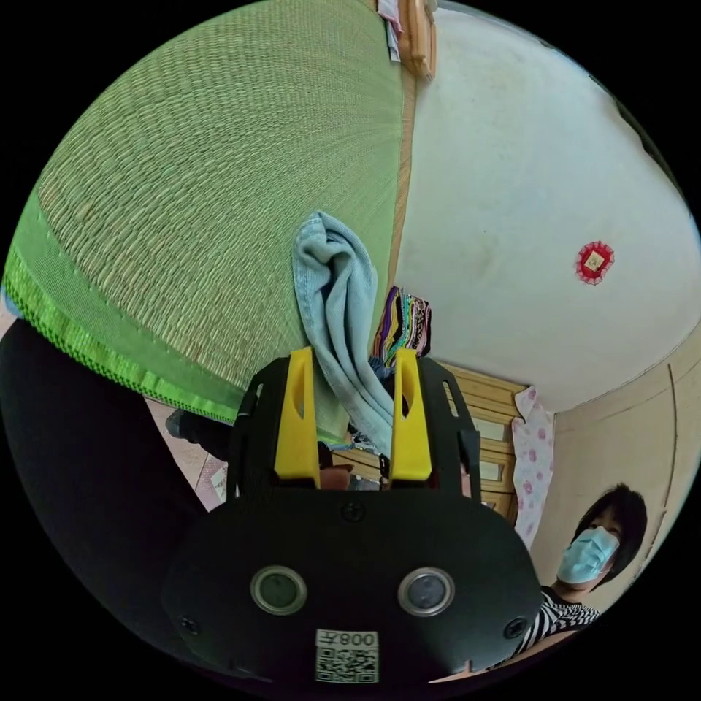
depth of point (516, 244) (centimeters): 73.1
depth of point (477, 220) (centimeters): 73.0
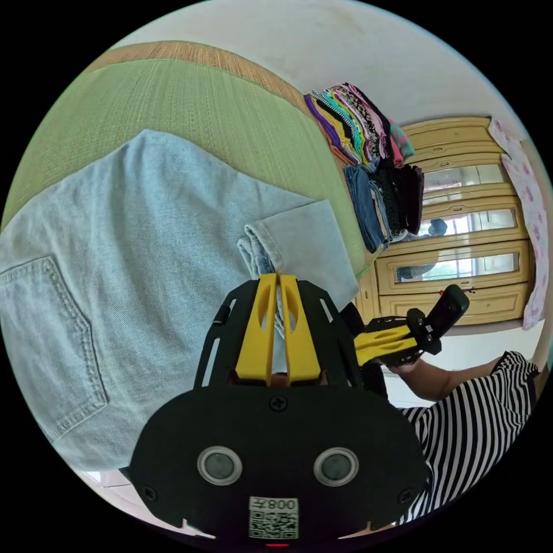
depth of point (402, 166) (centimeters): 71.6
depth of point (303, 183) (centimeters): 37.4
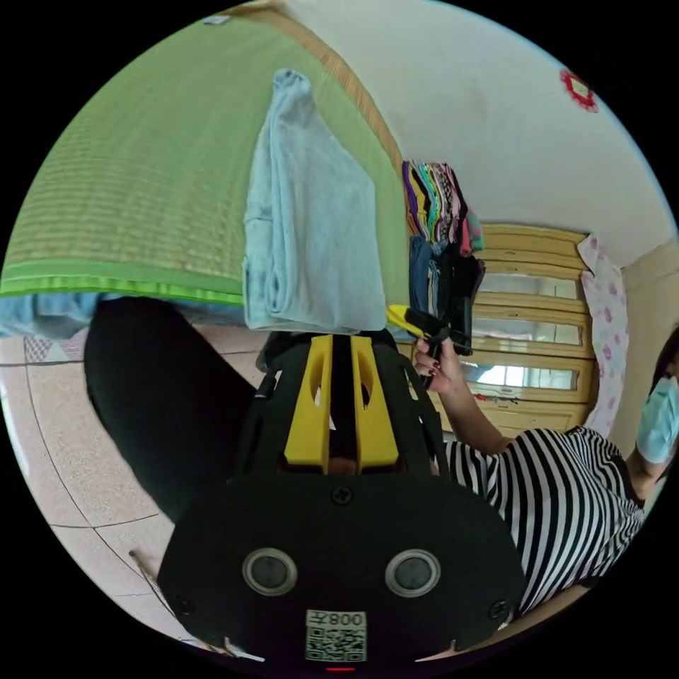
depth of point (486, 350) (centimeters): 148.9
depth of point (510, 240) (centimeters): 124.1
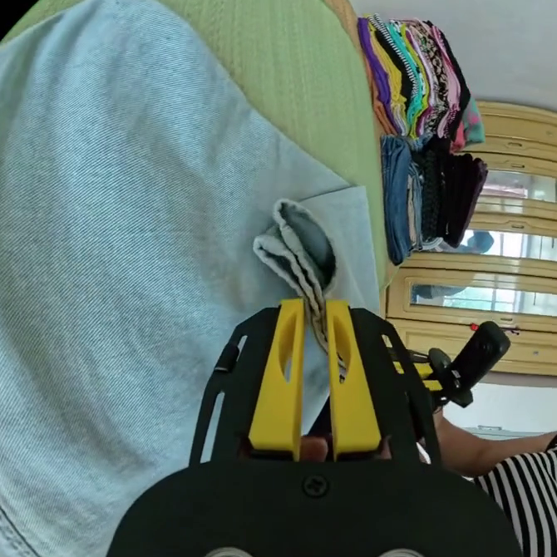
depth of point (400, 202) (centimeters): 72.7
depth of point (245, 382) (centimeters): 7.8
